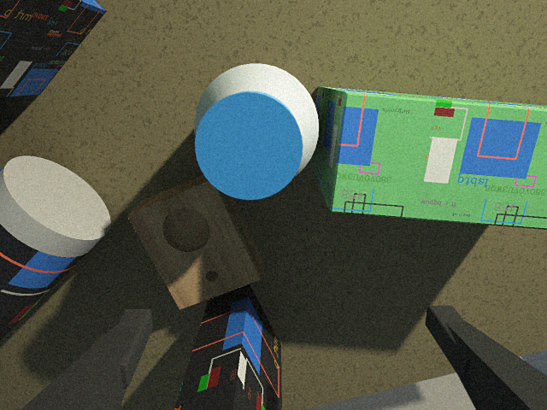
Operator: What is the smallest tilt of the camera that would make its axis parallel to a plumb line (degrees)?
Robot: 18°.
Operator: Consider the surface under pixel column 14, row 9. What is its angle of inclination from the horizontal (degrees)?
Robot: 90°.
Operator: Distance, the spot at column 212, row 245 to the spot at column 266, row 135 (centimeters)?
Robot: 14 cm.
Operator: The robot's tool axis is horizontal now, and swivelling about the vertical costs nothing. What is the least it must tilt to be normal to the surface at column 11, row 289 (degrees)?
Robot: 57°.
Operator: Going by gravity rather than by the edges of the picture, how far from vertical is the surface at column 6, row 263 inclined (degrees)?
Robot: 77°.
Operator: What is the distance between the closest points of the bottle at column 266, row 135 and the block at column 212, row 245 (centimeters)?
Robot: 2 cm.
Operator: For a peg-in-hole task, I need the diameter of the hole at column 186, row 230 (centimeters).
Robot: 3 cm.
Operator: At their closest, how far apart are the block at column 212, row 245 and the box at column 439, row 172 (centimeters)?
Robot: 5 cm.
